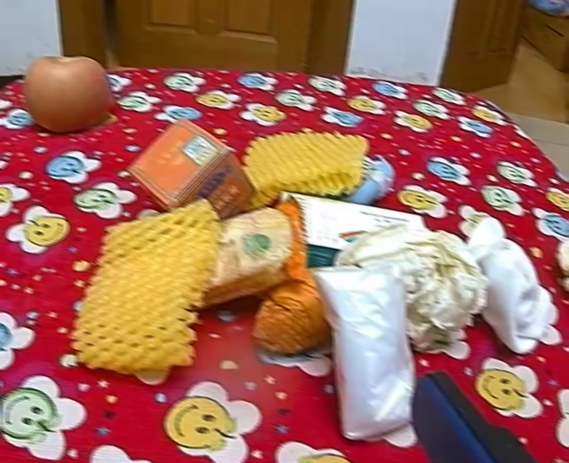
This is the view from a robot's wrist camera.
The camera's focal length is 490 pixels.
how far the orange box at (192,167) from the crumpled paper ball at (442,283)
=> 134mm
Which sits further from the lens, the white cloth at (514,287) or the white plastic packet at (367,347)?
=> the white cloth
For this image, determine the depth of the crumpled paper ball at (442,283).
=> 210mm
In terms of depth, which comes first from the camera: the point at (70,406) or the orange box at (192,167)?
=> the point at (70,406)
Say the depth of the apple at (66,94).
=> 346mm
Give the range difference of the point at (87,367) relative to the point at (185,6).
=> -1512mm
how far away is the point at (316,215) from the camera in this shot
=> 274mm
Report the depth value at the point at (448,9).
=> 1491mm
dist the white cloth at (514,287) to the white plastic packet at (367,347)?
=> 93mm
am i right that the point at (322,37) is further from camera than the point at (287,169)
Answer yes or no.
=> yes
